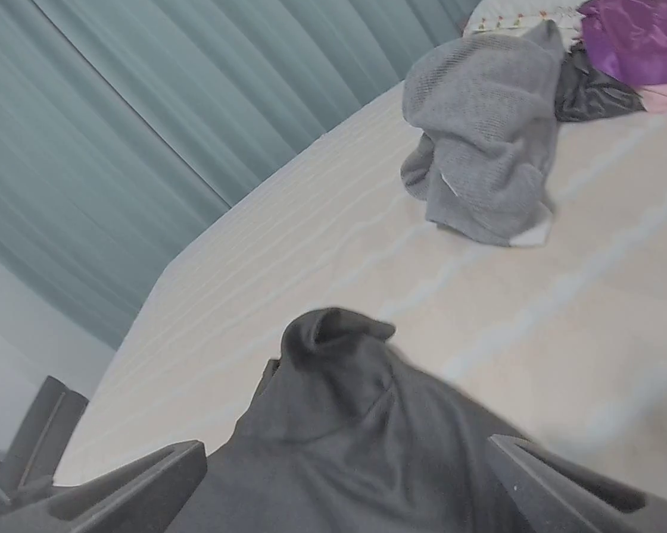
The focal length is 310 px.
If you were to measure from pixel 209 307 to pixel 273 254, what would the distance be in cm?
15.7

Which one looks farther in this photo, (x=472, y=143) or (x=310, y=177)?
(x=310, y=177)

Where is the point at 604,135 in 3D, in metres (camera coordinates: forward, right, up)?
(0.223, 0.255, 0.130)

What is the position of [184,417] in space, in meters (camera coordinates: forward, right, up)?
(0.333, -0.186, -0.184)

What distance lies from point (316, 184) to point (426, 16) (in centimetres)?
107.1

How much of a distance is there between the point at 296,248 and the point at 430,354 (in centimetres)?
30.7

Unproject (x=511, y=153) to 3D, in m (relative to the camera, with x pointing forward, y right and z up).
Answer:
(0.190, 0.122, 0.080)

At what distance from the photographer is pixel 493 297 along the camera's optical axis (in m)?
0.195

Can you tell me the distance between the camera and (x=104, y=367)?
1.947 meters

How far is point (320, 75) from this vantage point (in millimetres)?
1185

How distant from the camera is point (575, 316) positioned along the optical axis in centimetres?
14.9

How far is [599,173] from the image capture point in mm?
202

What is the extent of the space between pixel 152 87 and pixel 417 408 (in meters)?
1.570

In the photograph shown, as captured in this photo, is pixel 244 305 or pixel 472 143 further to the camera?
pixel 244 305

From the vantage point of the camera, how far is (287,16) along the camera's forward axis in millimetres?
1044

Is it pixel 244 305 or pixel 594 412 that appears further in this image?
pixel 244 305

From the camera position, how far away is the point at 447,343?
0.638ft

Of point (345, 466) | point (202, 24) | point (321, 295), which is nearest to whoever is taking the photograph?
point (345, 466)

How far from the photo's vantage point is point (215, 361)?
38.0 cm

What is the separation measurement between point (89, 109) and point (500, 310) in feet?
5.887

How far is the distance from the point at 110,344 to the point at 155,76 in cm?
197.2

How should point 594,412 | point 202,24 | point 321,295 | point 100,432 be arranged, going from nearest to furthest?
point 594,412 < point 321,295 < point 100,432 < point 202,24

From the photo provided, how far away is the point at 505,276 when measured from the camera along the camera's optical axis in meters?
0.200
